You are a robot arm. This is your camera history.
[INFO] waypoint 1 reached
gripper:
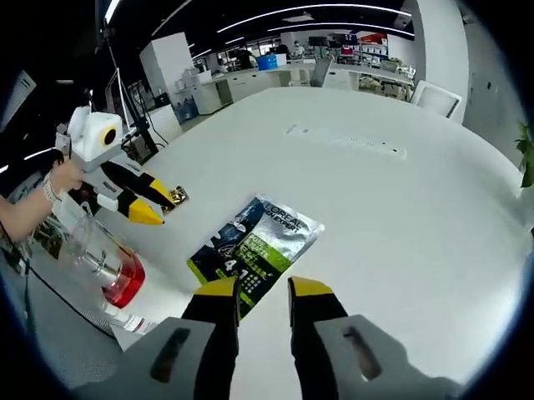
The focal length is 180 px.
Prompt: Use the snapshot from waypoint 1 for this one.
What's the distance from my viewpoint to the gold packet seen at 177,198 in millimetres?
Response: 324

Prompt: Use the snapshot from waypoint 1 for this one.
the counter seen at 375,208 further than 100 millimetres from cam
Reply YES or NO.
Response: YES

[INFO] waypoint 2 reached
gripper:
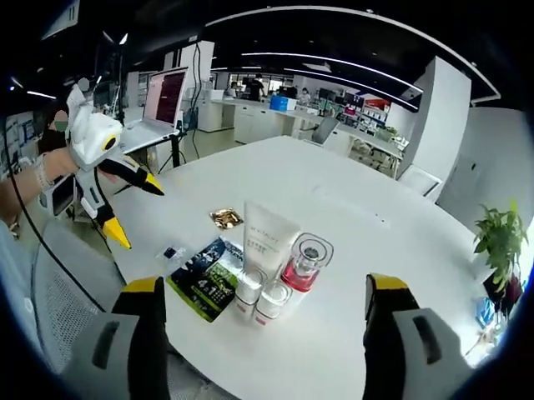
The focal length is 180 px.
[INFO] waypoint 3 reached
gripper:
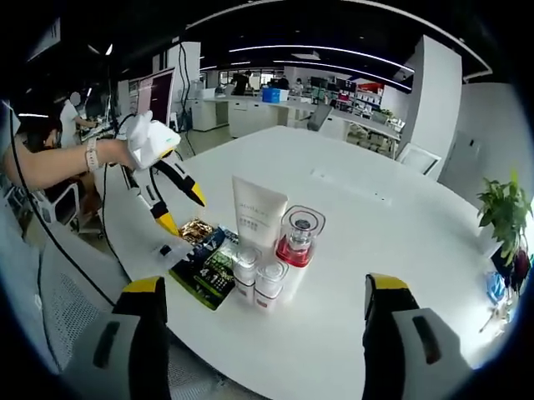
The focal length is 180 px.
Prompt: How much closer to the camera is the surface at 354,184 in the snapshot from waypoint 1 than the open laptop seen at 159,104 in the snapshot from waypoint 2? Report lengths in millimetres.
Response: 274

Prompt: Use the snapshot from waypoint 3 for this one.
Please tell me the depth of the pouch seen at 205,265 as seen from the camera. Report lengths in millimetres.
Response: 282

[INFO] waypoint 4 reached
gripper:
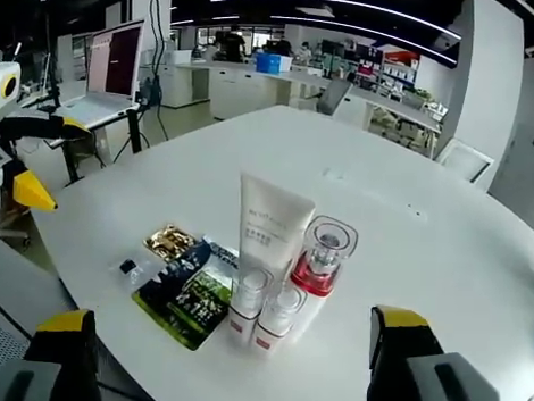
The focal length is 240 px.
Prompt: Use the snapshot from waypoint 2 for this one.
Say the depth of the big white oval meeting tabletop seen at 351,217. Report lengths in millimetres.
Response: 486

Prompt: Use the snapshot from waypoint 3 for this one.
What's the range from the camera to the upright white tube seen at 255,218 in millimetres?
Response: 175

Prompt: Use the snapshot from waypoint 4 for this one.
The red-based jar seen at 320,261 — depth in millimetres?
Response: 168

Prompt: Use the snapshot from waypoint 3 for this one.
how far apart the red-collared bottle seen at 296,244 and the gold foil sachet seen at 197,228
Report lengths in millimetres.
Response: 262

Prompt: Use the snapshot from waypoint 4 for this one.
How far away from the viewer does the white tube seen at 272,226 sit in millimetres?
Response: 179

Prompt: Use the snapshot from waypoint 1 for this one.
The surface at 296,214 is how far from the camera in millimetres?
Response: 242

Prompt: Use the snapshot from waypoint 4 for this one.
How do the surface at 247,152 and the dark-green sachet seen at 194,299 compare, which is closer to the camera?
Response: dark-green sachet seen at 194,299

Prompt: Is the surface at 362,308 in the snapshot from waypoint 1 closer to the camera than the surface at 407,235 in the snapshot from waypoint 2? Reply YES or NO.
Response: YES

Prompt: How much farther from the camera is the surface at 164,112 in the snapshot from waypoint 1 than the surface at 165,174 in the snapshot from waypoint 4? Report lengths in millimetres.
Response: 1100

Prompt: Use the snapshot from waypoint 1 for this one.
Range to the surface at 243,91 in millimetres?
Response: 2498

